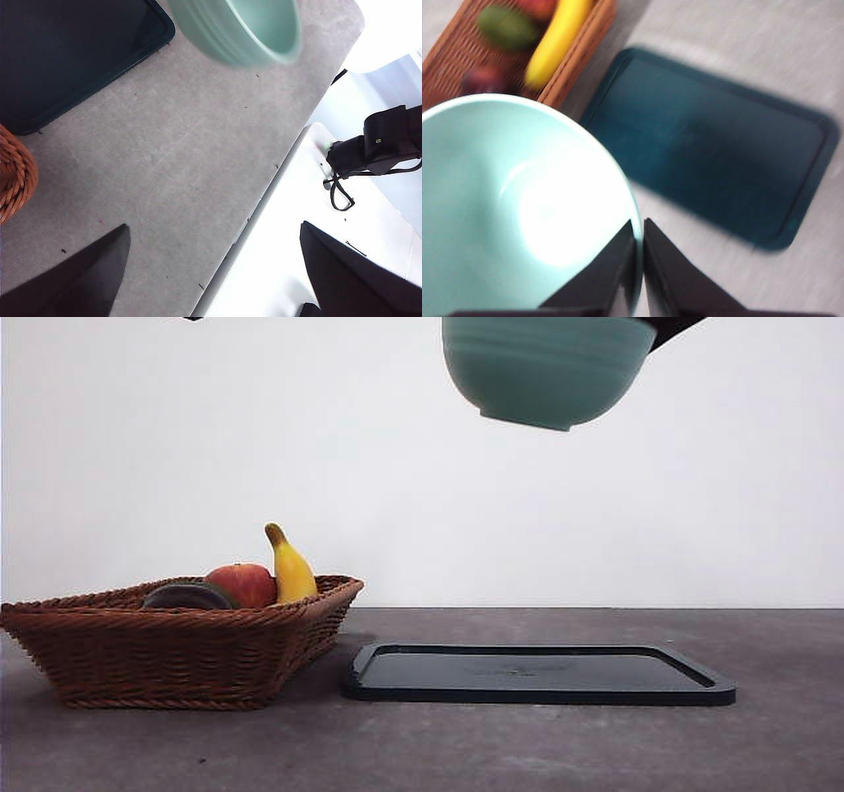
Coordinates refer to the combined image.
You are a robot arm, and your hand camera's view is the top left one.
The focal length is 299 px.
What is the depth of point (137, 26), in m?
0.403
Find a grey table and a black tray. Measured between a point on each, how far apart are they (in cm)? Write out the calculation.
Grey table: at (171, 172), depth ≈ 37.7 cm
Black tray: at (65, 59), depth ≈ 33.9 cm
Gap in the image plane ≈ 17.2 cm
Depth gap = 37.7 - 33.9 = 3.8 cm
Distance = √(gap in the image plane² + depth gap²) = √(17.2² + 3.8²) = 17.6 cm
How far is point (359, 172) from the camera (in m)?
0.514
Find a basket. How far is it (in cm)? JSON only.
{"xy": [12, 174], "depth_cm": 24.3}
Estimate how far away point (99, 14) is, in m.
0.377
